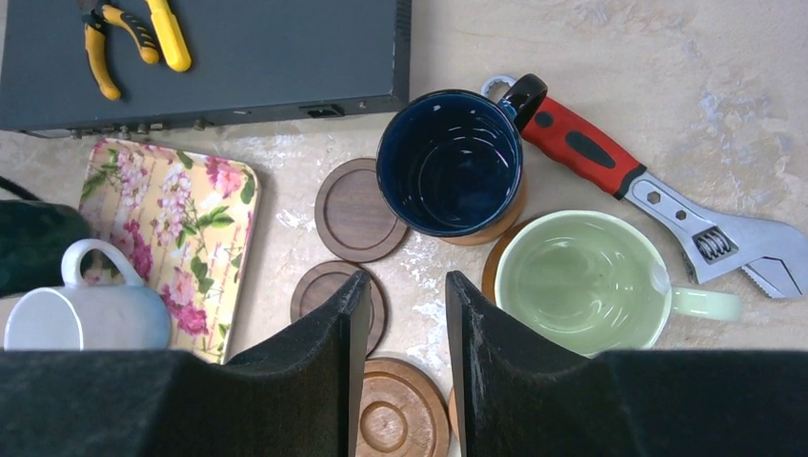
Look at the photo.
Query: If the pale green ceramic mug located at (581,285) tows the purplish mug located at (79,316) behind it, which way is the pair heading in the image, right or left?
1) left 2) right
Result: 2
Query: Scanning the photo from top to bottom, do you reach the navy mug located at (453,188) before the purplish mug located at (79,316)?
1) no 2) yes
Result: 2
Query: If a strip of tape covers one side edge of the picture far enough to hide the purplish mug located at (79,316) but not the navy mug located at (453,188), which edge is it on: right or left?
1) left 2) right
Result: 1
